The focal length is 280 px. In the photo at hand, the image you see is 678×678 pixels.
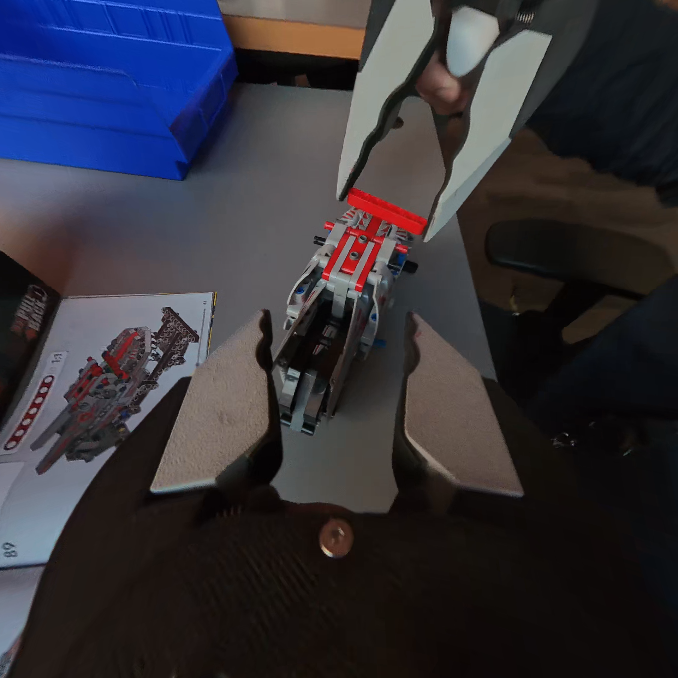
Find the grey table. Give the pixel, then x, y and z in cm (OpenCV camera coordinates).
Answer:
(256,190), at (-9.3, -16.8, 32.3)

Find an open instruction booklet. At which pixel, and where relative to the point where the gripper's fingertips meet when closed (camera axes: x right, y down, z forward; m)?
(110, 367), offset (-0.179, 0.037, 0.070)

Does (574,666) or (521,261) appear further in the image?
(521,261)

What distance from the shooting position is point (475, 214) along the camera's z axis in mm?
1327

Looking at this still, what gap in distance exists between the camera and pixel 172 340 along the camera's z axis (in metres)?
0.23

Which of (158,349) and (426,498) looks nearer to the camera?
(426,498)

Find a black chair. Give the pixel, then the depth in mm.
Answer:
[572, 253], 352 mm

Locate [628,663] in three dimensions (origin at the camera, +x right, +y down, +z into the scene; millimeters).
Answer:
(41, 46, 40)

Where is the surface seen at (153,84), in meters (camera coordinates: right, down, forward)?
(-0.260, -0.357, 0.398)

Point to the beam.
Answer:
[385,210]

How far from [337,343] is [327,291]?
3.2cm

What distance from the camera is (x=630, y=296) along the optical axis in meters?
0.34

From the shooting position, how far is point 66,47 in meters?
0.37

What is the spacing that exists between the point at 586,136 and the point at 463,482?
33.5 centimetres

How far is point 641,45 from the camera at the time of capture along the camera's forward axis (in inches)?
7.81

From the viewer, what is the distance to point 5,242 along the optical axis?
0.885 feet

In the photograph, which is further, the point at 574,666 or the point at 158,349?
the point at 158,349

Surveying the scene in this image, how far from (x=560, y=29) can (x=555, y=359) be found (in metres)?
0.27

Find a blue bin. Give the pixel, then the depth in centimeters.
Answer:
[110,84], 23.4 centimeters

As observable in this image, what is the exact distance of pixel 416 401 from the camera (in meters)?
0.08

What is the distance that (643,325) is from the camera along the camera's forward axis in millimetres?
221

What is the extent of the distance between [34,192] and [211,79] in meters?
0.23
